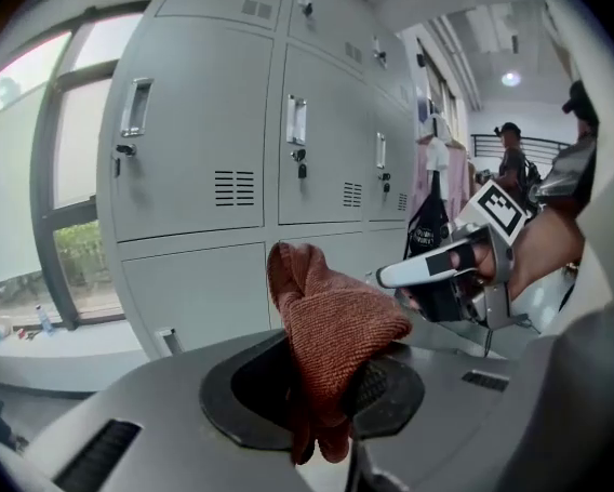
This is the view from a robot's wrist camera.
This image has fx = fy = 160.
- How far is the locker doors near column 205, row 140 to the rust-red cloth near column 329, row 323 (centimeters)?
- Approximately 29.9 cm
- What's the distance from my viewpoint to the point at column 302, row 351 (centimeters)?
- Approximately 8.2 cm
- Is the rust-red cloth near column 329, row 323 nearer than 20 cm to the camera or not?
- Yes
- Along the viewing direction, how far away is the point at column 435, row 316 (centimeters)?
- Approximately 15.0 cm
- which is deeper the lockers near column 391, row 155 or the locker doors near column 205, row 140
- The lockers
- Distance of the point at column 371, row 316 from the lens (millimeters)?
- Approximately 79 mm
